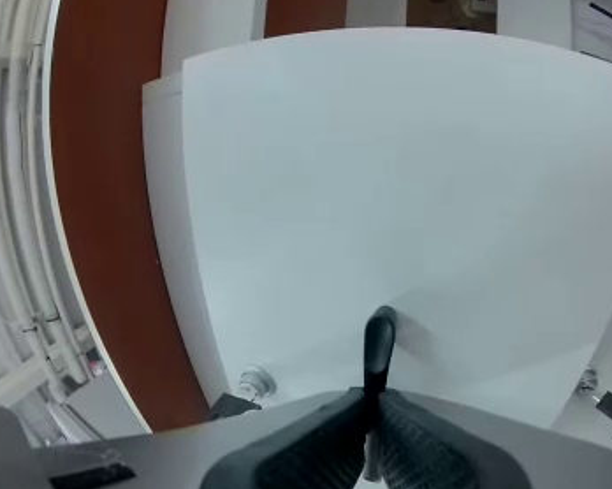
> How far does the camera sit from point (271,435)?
3 in.
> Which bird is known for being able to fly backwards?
The hummingbird
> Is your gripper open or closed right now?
Closed, or nearly so
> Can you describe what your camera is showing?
My dark gripper fingers are at a black, rounded piece in front of a large plain white panel, with reddish-brown surfaces and white pipe-like shapes to the left.
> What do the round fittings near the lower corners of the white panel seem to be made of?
Shiny metal
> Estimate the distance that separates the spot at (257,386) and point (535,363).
6 in.
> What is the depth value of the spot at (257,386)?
5 in.
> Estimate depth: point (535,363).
3 in.
